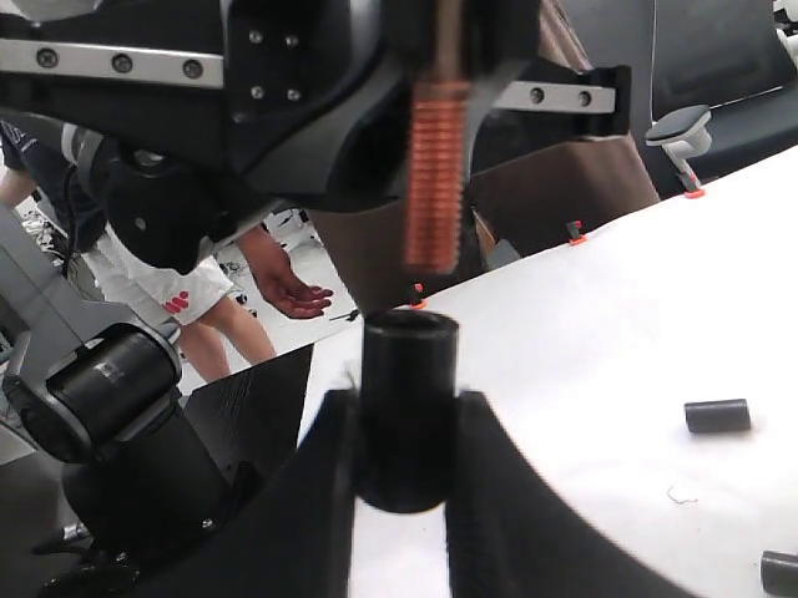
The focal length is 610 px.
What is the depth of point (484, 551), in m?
0.074
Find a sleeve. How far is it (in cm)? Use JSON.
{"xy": [405, 374], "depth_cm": 10.7}
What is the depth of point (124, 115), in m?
0.139
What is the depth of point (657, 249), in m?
0.608
